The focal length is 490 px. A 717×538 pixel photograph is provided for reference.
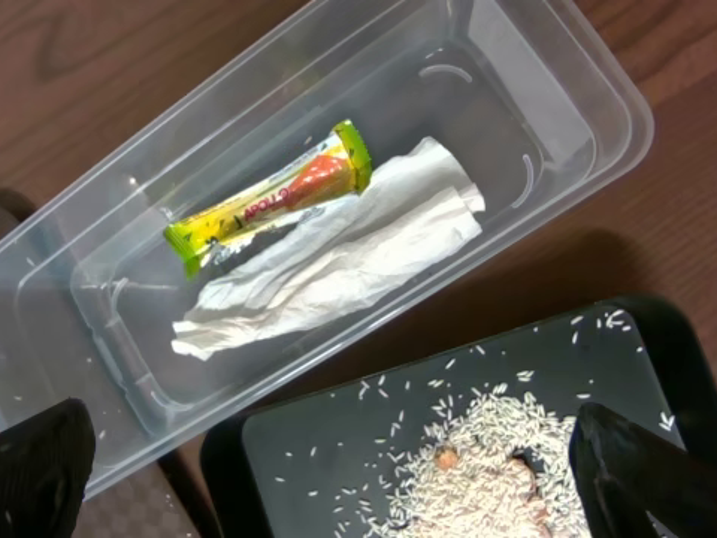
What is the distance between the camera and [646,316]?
0.912 feet

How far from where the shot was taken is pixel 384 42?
0.978ft

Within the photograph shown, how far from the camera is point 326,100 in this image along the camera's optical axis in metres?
0.31

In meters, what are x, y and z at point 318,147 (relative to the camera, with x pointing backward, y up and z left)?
(-0.289, 0.073, 0.024)

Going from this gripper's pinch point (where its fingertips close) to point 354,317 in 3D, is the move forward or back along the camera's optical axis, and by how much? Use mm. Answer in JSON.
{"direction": "forward", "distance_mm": 193}

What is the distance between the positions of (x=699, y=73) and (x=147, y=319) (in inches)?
14.54

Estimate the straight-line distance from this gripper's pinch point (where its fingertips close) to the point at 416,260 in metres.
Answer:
0.19

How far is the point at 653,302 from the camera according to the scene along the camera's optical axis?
10.93 inches

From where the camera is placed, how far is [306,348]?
0.30m

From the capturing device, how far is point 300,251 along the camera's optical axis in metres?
0.30

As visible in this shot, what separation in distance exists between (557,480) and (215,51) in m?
0.35

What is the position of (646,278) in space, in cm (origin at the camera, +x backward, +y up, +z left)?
(-28.5, -0.5, -16.3)

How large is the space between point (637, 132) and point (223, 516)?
0.31m

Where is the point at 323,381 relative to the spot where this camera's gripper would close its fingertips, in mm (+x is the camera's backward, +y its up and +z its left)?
(-218, -38, 16)

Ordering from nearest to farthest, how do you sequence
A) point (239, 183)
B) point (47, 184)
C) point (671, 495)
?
point (671, 495) < point (239, 183) < point (47, 184)

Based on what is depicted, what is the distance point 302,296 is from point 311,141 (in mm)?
100

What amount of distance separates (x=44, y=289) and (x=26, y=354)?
50 millimetres

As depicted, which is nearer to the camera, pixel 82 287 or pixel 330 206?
pixel 330 206

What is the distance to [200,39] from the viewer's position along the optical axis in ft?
1.08

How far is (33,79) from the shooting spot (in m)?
0.35

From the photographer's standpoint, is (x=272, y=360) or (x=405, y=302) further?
(x=272, y=360)

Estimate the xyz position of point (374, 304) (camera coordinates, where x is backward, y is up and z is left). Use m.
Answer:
(-0.285, -0.020, -0.009)

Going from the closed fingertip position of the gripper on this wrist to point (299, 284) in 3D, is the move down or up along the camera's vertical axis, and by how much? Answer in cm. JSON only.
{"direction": "up", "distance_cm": 2.5}

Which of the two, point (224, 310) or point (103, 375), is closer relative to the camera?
point (224, 310)

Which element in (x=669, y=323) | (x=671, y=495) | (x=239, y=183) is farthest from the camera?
(x=239, y=183)

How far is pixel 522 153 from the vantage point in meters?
0.29

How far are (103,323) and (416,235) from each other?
0.23 m
